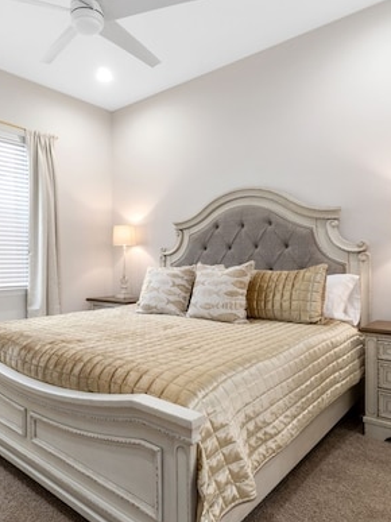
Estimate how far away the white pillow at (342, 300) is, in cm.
268.0
